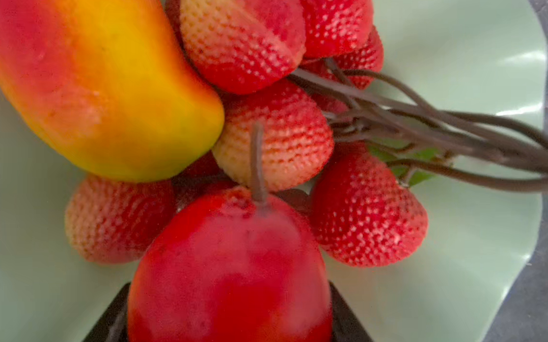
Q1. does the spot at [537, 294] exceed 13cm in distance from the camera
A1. yes

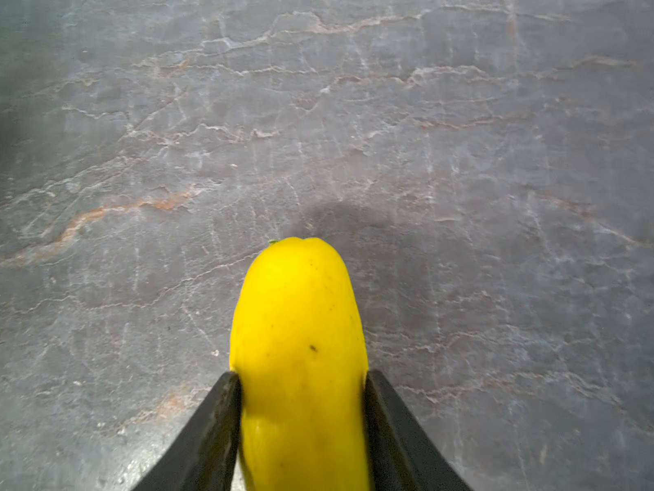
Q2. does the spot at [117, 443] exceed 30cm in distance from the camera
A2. no

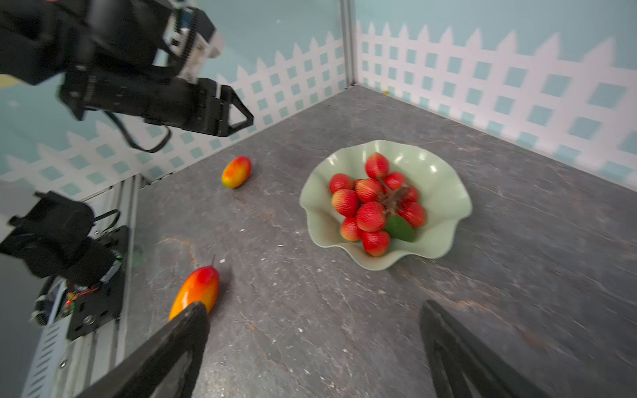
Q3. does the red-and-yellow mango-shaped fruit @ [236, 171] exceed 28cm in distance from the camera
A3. yes

